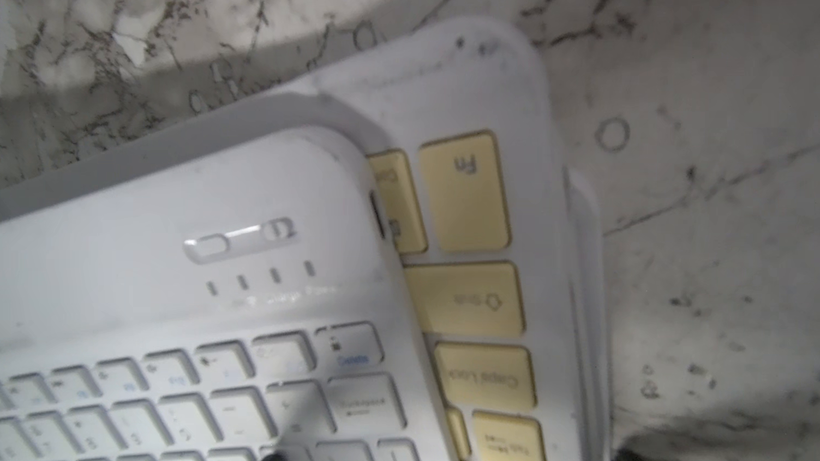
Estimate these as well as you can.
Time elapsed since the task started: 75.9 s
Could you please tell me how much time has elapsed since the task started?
75.9 s
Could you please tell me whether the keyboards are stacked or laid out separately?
Stacked, overlapping each other
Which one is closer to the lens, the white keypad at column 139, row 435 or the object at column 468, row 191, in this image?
object at column 468, row 191
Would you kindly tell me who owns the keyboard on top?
Sorry, the photo can't show that
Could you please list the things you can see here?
Stacked keyboards on a marble-patterned surface
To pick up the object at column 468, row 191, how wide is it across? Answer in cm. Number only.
1.4
